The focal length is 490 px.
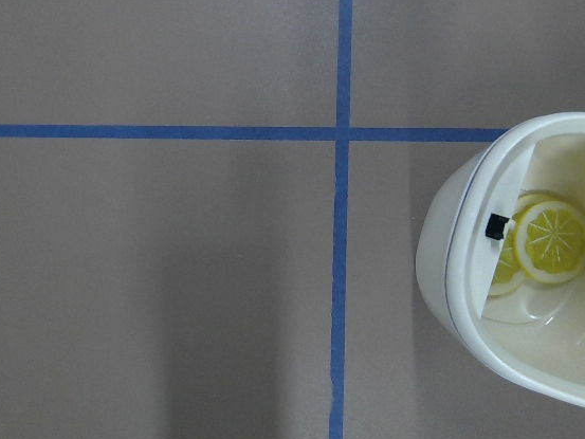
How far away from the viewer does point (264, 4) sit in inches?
14.76

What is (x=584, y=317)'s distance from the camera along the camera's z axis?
33.3cm

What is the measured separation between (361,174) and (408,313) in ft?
0.36

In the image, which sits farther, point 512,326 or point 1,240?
point 1,240

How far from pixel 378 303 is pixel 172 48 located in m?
0.25

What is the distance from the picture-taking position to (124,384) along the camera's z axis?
37.5 cm

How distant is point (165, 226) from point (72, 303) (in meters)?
0.09

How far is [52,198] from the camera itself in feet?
1.26

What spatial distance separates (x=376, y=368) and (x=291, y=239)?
0.375 feet

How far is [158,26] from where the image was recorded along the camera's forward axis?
0.38m

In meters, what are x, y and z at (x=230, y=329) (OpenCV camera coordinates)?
(-0.047, 0.083, 0.370)

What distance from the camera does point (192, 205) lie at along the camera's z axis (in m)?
0.38

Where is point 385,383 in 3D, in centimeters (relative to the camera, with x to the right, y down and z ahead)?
(6.9, 12.1, 36.0)

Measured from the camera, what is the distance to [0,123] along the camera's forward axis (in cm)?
38.9

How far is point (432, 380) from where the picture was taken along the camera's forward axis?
1.173 feet

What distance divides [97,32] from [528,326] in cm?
39.5

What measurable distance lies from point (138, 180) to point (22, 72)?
5.03 inches

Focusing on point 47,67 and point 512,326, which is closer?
point 512,326

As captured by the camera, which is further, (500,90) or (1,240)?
(1,240)

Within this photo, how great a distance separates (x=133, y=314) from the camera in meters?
0.38

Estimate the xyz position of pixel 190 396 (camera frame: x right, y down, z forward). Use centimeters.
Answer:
(-7.6, 13.3, 37.1)
